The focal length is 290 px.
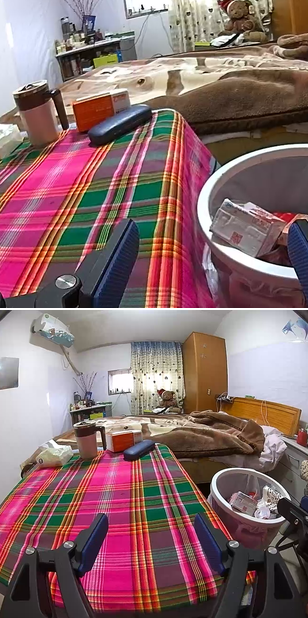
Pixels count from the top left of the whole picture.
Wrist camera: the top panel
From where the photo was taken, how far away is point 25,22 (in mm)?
2128

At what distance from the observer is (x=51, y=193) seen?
0.404 meters

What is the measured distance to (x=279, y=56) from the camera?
1.479m

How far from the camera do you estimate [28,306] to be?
2.88 inches

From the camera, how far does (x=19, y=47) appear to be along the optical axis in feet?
6.848

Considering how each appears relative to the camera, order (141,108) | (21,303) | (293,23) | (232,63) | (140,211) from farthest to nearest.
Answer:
1. (293,23)
2. (232,63)
3. (141,108)
4. (140,211)
5. (21,303)

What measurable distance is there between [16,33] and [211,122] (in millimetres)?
2035

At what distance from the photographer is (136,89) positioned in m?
1.198

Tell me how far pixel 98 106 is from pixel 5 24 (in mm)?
1913

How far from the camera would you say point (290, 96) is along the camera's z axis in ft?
2.318

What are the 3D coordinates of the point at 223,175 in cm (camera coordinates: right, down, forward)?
(8.7, 2.7, 34.8)

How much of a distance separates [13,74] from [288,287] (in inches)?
92.16

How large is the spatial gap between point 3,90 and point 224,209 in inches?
83.83

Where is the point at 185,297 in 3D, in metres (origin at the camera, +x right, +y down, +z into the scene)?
(0.021, 0.117, 0.211)

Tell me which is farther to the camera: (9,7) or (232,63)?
(9,7)

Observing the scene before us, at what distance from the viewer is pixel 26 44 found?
217.2 cm

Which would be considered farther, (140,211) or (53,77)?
(53,77)

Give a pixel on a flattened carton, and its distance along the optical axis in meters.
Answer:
[250,226], 0.226 meters

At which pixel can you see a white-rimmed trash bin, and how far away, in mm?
(213,189), 327 mm

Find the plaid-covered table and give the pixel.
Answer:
[55,197]
